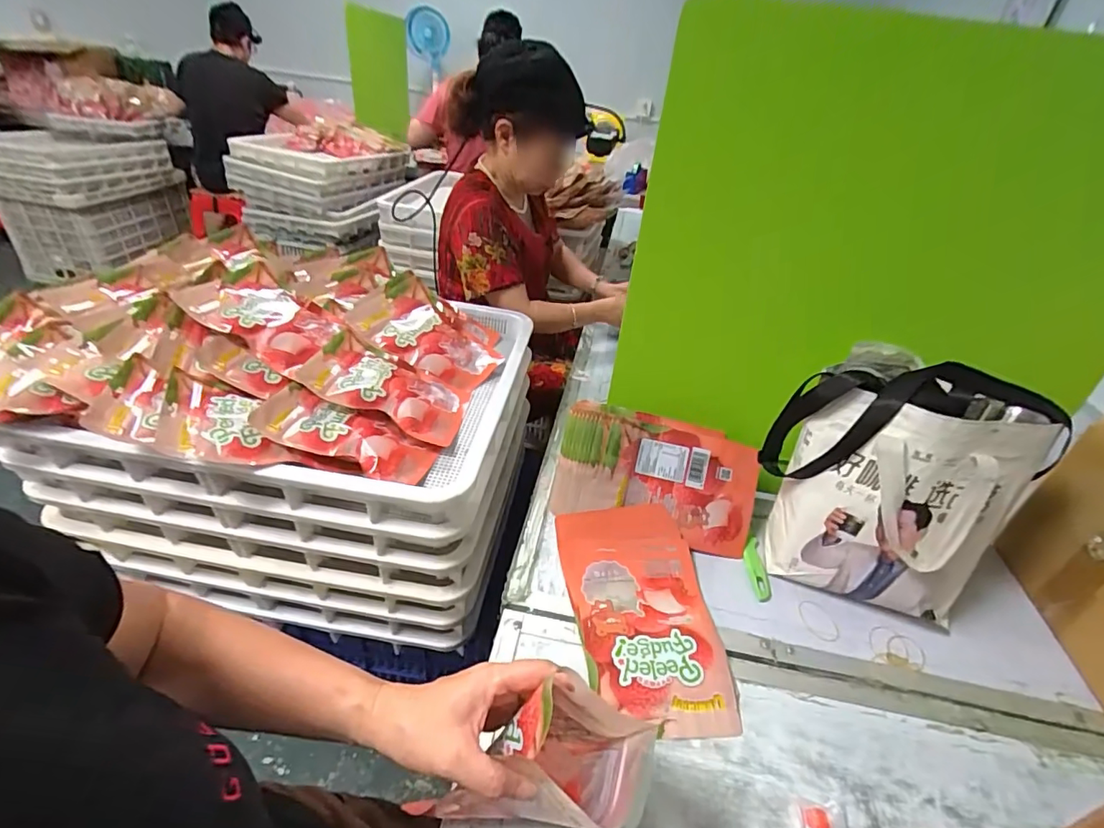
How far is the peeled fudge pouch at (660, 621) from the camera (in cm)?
61.2
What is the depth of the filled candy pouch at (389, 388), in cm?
72.8
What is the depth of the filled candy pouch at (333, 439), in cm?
64.4
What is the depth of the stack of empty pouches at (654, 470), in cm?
72.0
